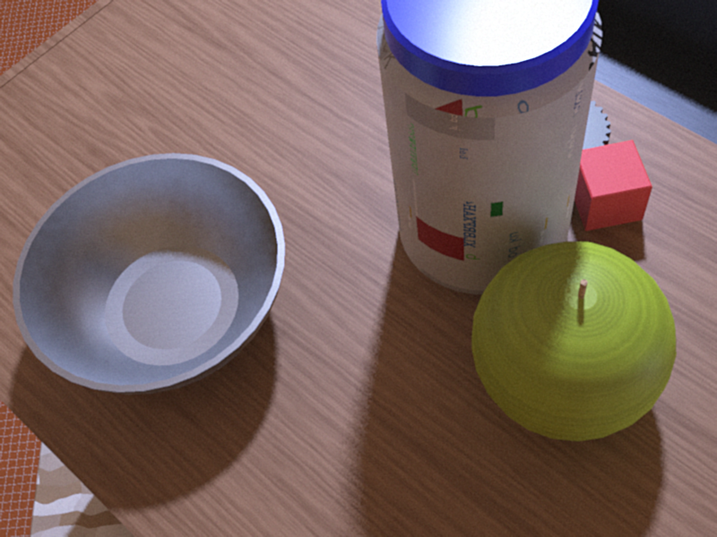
Question: the camera and pixel x=422, y=82 less than 10 centimetres apart?
(a) Yes
(b) No
Answer: b

Question: Pick the farther one: the cube at x=611, y=186 or pixel x=460, y=33.
(a) the cube at x=611, y=186
(b) pixel x=460, y=33
Answer: a

Question: Work out how far pixel x=395, y=353 is from the camera's viewpoint.
(a) 86.6 centimetres
(b) 19.7 centimetres
(c) 41.3 centimetres
(d) 181.8 centimetres
Answer: c

Question: How far away from the viewer does the bowl at x=150, y=274 sit?
(a) 22.7 centimetres
(b) 44.4 centimetres
Answer: b

Question: Is the camera closer to pixel x=367, y=38 than to pixel x=318, y=532?
(a) No
(b) Yes
Answer: a

